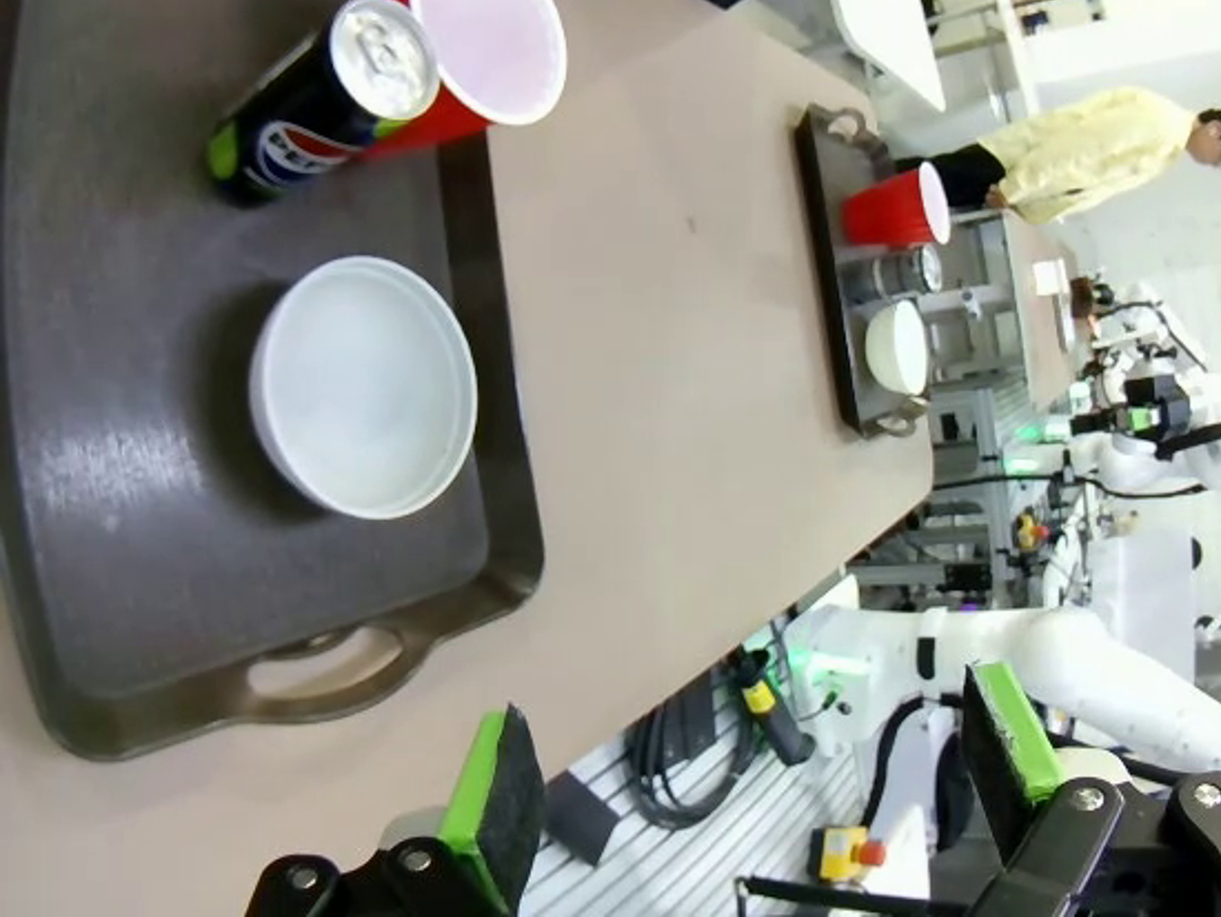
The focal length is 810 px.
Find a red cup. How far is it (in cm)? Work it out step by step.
Position in the image: (904, 212)
Edges: (893, 178), (897, 245)
Size in the image = sqrt((897 - 893)^2 + (245 - 178)^2) = 67 px
Real size: about 8.3 cm
Depth = focal length * real size / size in the image = 810 * 8.3 / 67 = 100.3 cm
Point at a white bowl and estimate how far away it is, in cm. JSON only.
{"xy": [362, 367], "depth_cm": 37.2}
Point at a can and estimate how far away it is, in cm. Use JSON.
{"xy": [362, 74], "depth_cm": 26.8}
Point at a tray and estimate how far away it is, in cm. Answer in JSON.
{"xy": [169, 567], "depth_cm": 29.2}
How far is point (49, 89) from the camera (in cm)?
24.4
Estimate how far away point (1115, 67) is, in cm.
367.5
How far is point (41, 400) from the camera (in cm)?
24.6
